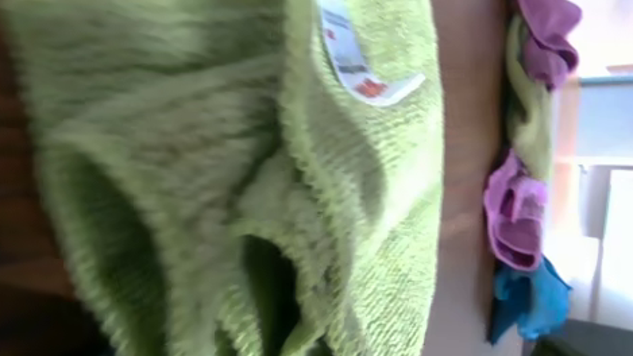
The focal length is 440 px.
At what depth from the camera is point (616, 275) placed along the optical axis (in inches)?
107.34

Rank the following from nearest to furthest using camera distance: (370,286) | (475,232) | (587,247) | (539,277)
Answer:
(370,286) < (475,232) < (539,277) < (587,247)

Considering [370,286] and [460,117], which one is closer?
[370,286]

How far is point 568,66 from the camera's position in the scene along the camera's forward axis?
49.9cm

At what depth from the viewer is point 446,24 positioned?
0.972ft

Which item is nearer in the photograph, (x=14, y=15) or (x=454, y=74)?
(x=14, y=15)

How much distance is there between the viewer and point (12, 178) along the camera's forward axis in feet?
0.260

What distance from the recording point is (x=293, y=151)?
80 mm

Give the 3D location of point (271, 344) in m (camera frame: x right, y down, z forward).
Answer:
(-0.009, 0.033, 0.084)

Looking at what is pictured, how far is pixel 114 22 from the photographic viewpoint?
0.089 meters

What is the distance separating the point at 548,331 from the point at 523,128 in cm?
25.7

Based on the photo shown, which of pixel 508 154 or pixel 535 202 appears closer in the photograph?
pixel 508 154

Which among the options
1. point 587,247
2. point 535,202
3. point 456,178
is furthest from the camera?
point 587,247

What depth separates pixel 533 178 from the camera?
1.742ft

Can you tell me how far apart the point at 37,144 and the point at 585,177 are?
3173 mm

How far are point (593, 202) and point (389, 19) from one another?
3122 millimetres

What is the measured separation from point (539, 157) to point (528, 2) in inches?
6.65

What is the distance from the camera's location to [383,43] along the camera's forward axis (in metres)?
0.134

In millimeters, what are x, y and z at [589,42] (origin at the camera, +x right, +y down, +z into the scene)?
(771, -383, 1232)

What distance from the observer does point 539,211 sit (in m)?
0.535

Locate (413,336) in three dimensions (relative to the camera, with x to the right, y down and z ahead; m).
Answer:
(0.029, 0.048, 0.128)

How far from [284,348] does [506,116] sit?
0.468m

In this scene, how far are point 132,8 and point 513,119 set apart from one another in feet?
1.468
